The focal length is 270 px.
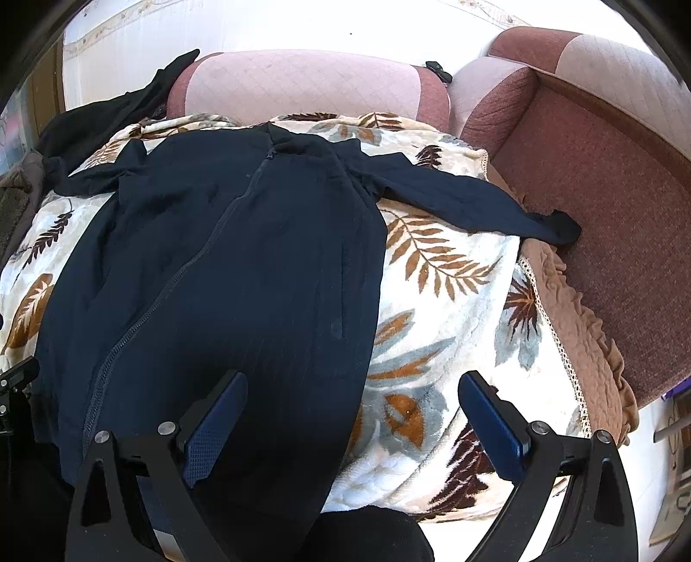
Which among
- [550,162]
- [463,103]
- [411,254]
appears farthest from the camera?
[463,103]

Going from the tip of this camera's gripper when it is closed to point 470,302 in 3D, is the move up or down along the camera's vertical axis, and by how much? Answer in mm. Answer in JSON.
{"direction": "up", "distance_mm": 30}

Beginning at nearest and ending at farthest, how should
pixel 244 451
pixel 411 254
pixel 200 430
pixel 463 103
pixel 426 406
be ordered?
pixel 200 430
pixel 244 451
pixel 426 406
pixel 411 254
pixel 463 103

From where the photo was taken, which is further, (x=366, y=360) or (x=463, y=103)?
(x=463, y=103)

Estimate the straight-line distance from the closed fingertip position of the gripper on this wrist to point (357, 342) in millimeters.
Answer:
65

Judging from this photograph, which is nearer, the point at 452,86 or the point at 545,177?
the point at 545,177

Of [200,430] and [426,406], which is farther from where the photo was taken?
[426,406]

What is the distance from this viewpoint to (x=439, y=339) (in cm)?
21.1

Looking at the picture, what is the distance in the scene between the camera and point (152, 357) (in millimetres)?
136

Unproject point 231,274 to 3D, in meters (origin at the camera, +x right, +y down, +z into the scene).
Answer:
(-0.098, -0.017, 0.205)

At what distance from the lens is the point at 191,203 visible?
0.256 meters

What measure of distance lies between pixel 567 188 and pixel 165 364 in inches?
24.33

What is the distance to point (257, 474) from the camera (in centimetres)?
12.0

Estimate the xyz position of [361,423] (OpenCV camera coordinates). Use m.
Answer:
(0.008, 0.087, 0.166)

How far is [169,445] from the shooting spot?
0.055 m

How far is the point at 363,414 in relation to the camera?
0.560 feet

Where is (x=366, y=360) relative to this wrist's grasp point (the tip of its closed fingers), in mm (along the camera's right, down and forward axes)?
(11, 10, 59)

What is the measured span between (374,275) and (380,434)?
135 millimetres

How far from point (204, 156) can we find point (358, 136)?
11.92 inches

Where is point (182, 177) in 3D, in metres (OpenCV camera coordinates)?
(-0.222, -0.155, 0.277)

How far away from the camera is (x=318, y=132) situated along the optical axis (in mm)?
473

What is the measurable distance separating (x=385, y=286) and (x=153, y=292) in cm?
20.2

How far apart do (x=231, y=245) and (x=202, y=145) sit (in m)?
0.278

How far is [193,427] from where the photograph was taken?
0.218 feet

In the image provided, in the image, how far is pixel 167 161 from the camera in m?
0.311

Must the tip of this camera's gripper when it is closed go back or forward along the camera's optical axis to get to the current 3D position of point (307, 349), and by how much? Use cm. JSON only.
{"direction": "forward", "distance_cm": 5.3}

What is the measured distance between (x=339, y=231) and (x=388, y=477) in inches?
8.75
